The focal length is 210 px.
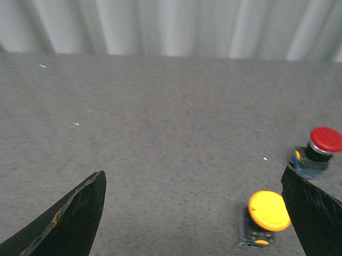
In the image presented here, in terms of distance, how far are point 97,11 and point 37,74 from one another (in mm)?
214

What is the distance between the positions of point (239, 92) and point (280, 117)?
99 mm

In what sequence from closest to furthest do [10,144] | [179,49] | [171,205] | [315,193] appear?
1. [315,193]
2. [171,205]
3. [10,144]
4. [179,49]

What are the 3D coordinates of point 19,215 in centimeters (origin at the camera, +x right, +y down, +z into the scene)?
(-19.6, 11.0, 27.3)

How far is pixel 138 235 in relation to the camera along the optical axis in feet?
0.829

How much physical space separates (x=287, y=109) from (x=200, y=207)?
0.873 feet

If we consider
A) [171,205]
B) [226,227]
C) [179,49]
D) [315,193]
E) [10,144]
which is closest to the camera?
[315,193]

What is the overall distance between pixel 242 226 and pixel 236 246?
1.22 inches

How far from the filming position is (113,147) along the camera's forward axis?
349 millimetres

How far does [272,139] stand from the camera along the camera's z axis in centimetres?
35.3

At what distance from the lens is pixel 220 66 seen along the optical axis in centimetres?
52.7

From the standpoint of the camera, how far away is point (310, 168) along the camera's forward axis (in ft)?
0.890

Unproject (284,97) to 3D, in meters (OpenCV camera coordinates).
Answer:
(0.232, -0.069, 0.434)

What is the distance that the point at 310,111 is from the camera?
1.312 ft

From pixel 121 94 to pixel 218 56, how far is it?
26.4cm

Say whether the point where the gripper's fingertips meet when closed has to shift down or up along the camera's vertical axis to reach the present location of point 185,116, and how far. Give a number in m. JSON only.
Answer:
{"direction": "up", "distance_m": 0.050}

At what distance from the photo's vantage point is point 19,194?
293 millimetres

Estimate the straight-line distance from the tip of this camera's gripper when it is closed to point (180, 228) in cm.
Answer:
18.3

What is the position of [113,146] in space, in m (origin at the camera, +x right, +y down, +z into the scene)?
(-0.094, 0.025, 0.351)

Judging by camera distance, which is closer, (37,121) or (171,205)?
(171,205)

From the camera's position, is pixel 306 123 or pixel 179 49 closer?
pixel 306 123

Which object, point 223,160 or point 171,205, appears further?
point 223,160

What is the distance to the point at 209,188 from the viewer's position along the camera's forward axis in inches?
11.56

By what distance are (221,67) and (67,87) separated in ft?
1.189

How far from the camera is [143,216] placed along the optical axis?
26.8 centimetres

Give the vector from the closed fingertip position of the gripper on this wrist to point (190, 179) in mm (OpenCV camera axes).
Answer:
(18, 48, 202)

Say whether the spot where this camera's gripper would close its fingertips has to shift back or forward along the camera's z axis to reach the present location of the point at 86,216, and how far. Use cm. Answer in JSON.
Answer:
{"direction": "back", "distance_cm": 2.2}
